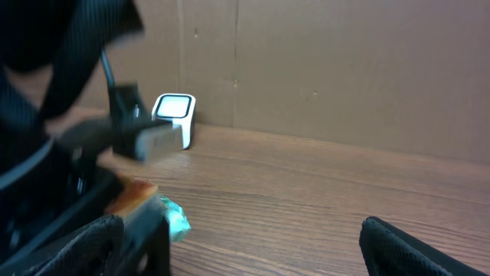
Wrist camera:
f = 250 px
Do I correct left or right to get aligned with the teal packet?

left

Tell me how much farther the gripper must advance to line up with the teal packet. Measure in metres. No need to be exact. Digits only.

0.08

